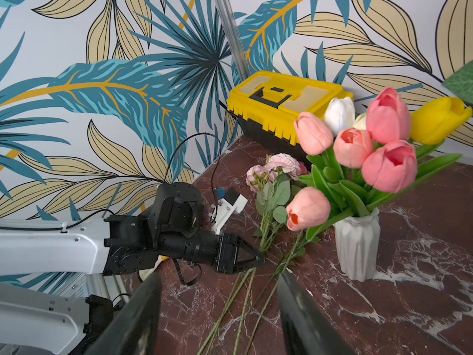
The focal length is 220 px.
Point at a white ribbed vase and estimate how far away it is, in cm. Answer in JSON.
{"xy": [358, 231], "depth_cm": 30.4}
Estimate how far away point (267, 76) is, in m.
0.702
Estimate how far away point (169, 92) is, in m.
0.695
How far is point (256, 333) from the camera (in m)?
0.402
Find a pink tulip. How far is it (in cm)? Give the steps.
Location: (390, 167)
Edges: (380, 147), (403, 188)
Span in the image = √((403 - 380)² + (188 - 147)²) = 47 px
Physical span ≈ 3.8 cm
Distance = focal length · physical span / span in the image = 220 · 3.8 / 47 = 17.8 cm
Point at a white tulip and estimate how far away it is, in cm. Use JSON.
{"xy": [339, 116], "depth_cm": 24.1}
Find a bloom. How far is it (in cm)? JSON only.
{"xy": [439, 118], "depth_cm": 19.7}
